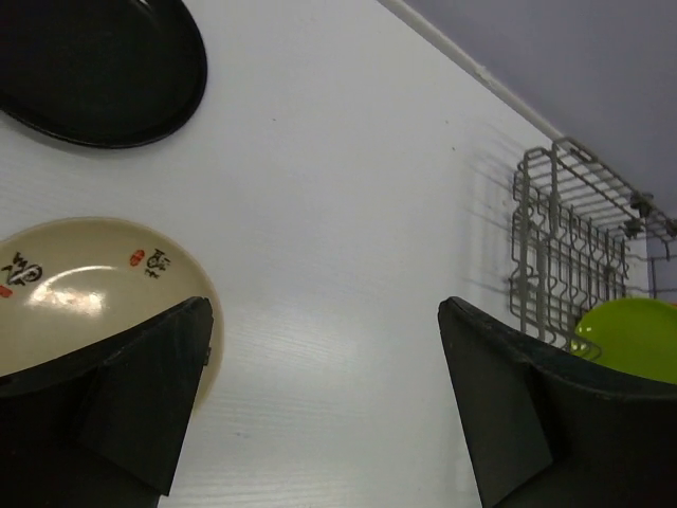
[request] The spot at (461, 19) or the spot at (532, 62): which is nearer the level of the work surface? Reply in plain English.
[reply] It's the spot at (461, 19).
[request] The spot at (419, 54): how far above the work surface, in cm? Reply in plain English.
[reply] It's 0.0cm up.
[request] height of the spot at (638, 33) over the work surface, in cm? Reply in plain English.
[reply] Its height is 14.8cm.
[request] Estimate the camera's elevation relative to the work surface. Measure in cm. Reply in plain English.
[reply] The camera is at 30.4cm.
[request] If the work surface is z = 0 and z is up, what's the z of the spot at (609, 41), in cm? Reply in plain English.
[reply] Its height is 12.1cm.
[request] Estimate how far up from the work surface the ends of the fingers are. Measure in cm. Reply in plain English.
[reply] The drop is 17.7cm.
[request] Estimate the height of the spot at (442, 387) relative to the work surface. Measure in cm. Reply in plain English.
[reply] It's 0.0cm up.
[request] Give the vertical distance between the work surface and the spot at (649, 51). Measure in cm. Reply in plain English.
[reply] It's 14.5cm up.
